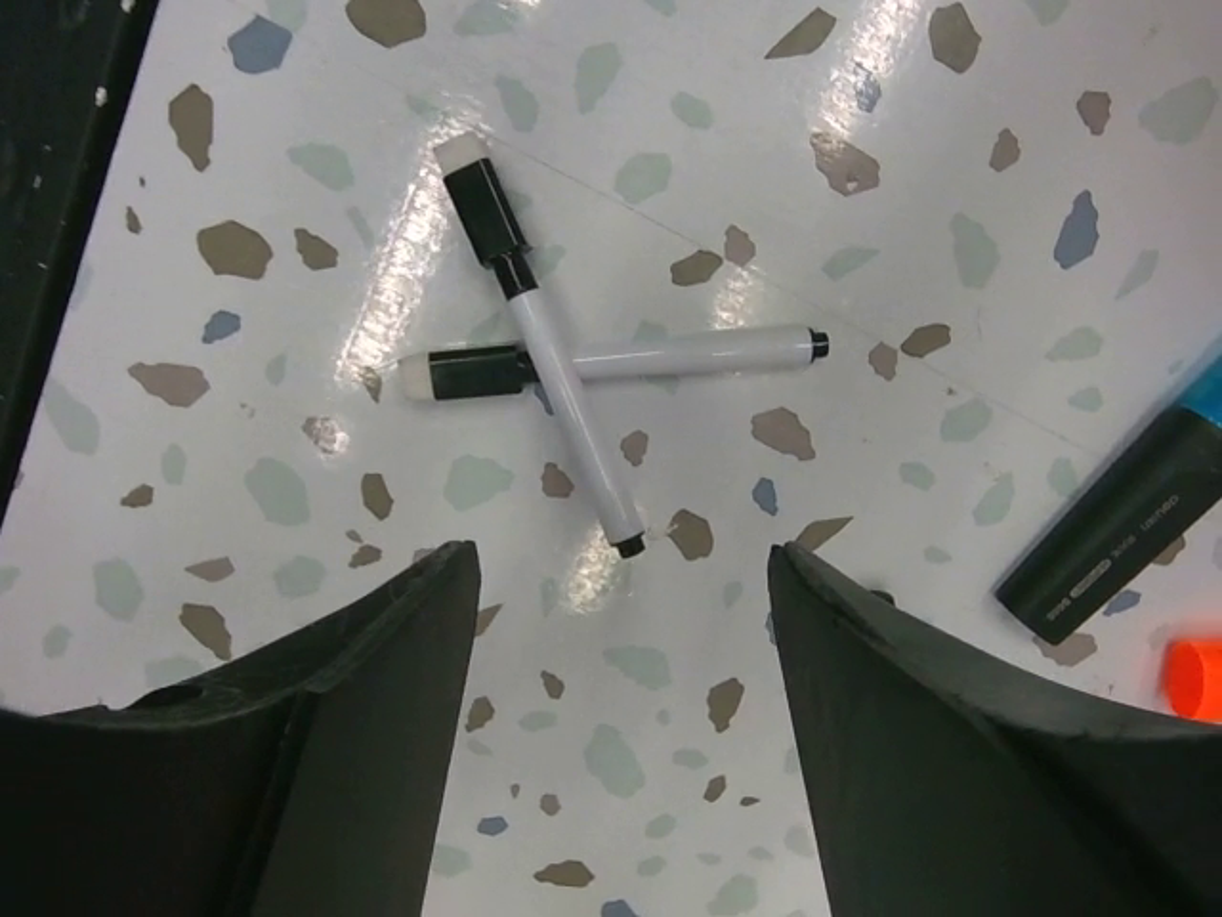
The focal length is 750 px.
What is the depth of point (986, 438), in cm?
21.4
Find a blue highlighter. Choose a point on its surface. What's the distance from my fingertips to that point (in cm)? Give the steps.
Where the fingertips would meet: at (619, 560), depth ~ 14.9 cm
Blue highlighter: at (1165, 482), depth ~ 20.3 cm
Ahead = object depth - fingertip depth = 20.3 - 14.9 = 5.4 cm
Right of the fingertips ~ 14.9 cm
Down from the fingertips ~ -1.5 cm
Total distance = sqrt(ahead**2 + right**2 + down**2) = sqrt(5.4**2 + 14.9**2 + (-1.5)**2) = 15.9 cm
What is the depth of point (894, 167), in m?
0.194
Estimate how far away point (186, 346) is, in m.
0.201
